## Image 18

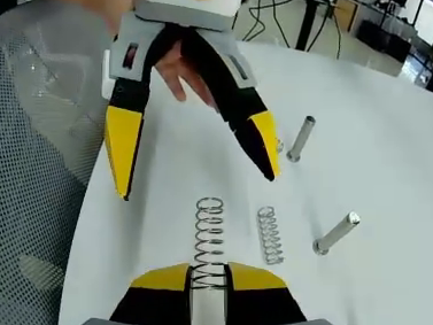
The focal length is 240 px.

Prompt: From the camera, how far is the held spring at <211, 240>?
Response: About 7.7 inches.

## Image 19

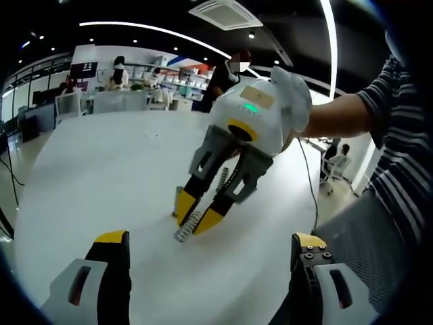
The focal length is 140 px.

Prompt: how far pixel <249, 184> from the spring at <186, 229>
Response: About 3.8 inches.

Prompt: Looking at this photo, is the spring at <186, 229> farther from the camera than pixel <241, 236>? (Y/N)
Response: N.

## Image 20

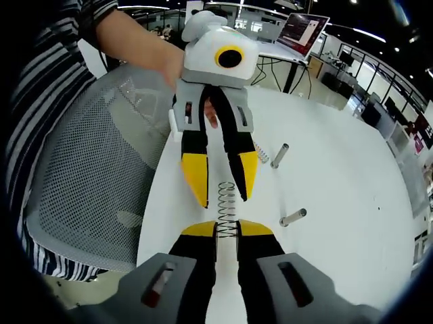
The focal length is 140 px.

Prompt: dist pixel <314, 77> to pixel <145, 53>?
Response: About 212.9 inches.

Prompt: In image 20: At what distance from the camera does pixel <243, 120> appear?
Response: About 6.0 inches.

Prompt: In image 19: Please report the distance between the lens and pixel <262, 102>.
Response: About 3.7 inches.

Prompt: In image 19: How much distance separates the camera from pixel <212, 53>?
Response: About 162.5 inches.

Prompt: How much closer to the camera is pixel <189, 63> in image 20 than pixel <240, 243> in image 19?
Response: 3.5 inches.

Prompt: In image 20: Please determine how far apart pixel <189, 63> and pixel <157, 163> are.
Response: About 8.9 inches.

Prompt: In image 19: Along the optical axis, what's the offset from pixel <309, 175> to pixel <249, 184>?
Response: About -15.5 inches.

